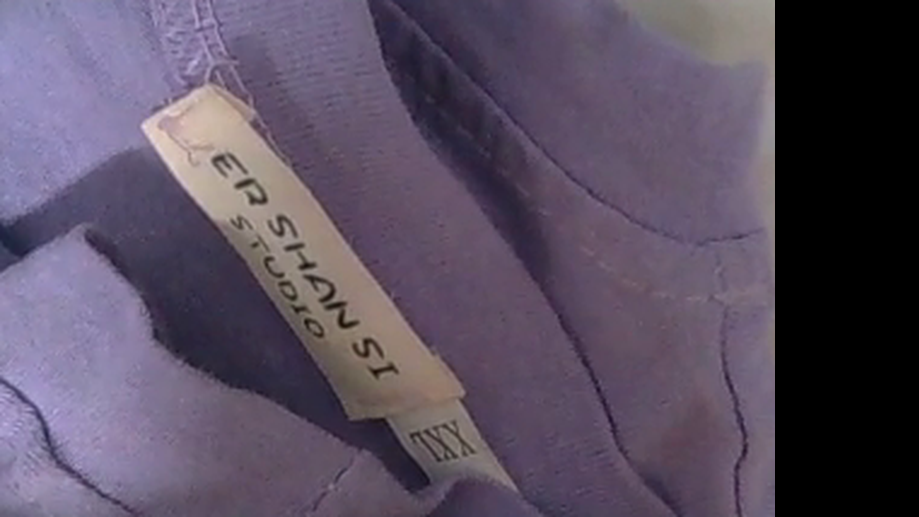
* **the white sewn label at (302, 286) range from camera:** 96 millimetres
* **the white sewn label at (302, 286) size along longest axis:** 39 millimetres
